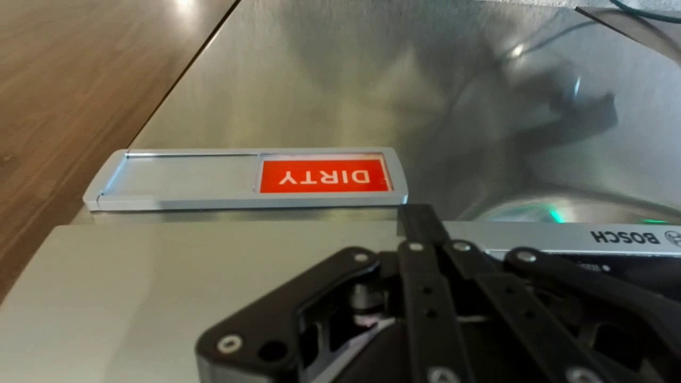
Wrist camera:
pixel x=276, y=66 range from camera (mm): 395
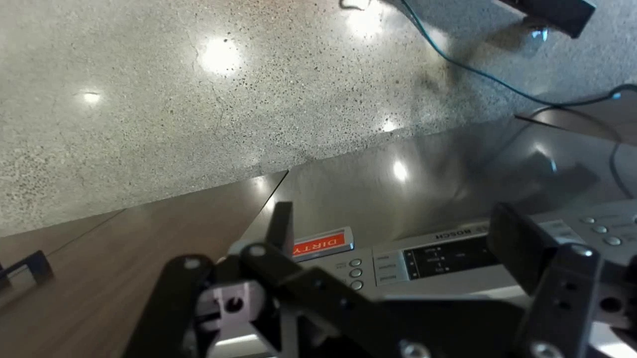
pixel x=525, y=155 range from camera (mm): 593
